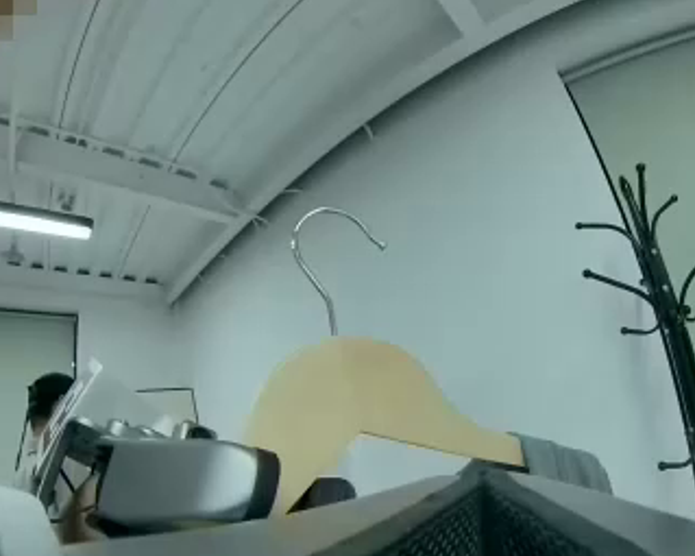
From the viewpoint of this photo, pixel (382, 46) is 1.45 meters away.
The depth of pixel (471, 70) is 1.35 meters.
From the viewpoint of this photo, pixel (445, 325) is 1.22 meters away.
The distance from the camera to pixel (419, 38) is 1.37 meters.
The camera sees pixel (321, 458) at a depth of 0.13 meters.
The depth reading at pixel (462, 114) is 1.34 meters.
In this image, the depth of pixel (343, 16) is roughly 1.32 meters.
